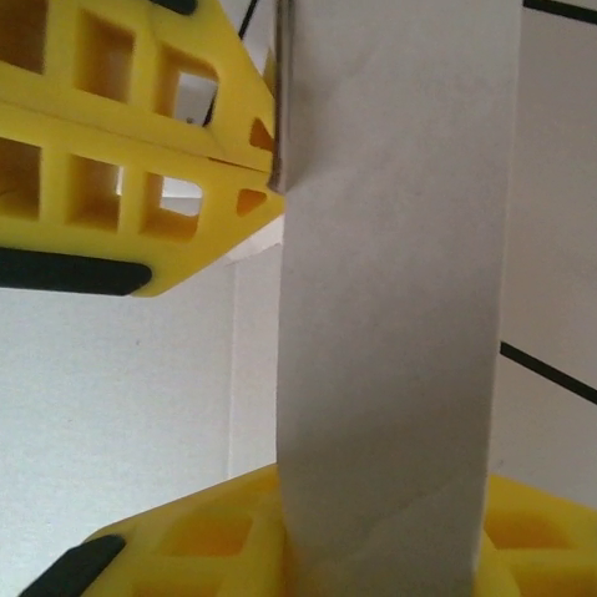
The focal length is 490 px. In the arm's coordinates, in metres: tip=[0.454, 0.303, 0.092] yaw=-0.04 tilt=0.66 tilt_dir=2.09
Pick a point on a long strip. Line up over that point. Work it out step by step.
Long strip: pixel (403, 85)
Where the gripper would land: (448, 423)
Offset right in the image ≈ 0.022 m (measured in the arm's xy plane; from this camera angle, the point appears left of the landing spot)
Offset up in the image ≈ 0.056 m
Image right, in the arm's axes = (cos(yaw), sin(yaw)) = (cos(-0.04), sin(-0.04)) = (0.999, -0.040)
Image up, in the arm's axes = (-sin(yaw), cos(yaw)) = (0.040, 0.999)
Move = offset right × image right + offset up × image up = 0.022 × (0.999, -0.040) + 0.056 × (0.040, 0.999) = (0.024, 0.055) m
Goal = tip + move = (0.454, 0.303) + (0.024, 0.055) = (0.478, 0.358) m
Distance to move = √(0.024² + 0.055²) = 0.060 m
Lined up before moving (within 0.02 m)? 0.060 ≥ 0.02, so no
